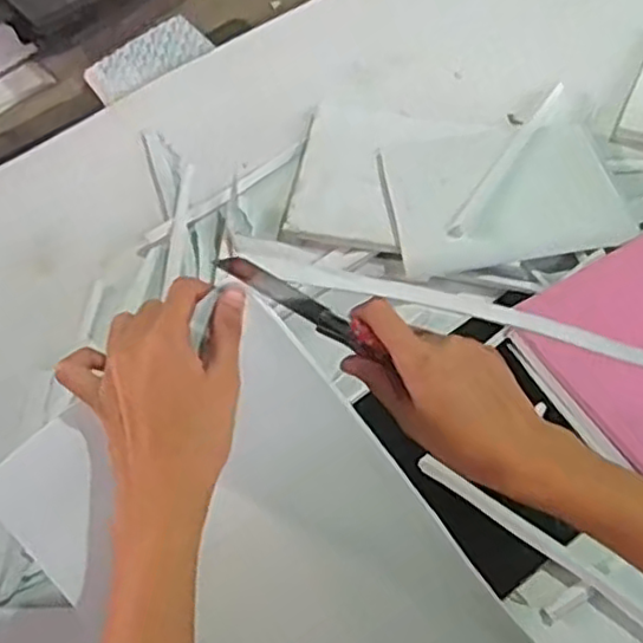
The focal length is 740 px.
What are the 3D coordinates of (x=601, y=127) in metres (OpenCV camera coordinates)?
(0.316, -0.218, 0.843)

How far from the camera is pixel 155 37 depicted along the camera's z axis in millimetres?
1079

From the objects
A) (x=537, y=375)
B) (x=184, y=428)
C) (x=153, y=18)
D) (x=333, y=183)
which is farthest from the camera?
(x=153, y=18)

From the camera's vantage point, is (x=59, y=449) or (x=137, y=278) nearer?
(x=59, y=449)

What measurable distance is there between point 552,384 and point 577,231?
0.578 feet

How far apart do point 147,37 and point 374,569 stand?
2.962ft

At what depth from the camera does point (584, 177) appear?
0.786 metres

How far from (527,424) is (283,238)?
458 mm

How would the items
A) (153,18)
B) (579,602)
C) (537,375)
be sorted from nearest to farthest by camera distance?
1. (579,602)
2. (537,375)
3. (153,18)

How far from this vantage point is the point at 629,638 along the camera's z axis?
0.569m

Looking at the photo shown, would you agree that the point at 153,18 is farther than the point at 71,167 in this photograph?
Yes

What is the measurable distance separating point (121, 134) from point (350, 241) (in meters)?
0.326

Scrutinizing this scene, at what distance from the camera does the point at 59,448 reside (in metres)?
0.414

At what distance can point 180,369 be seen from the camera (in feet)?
1.217

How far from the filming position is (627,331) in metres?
0.699

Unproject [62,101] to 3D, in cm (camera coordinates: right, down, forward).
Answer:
(-35.2, -29.7, 108.0)

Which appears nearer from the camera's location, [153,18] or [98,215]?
[98,215]

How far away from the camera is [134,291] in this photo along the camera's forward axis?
82.7 cm

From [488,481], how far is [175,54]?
2.814 ft

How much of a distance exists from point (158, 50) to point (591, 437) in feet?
2.565

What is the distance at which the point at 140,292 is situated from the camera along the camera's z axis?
82.1 centimetres

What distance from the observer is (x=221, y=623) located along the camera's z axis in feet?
1.321

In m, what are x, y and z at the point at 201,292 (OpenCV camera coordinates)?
(-0.064, -0.015, 0.410)
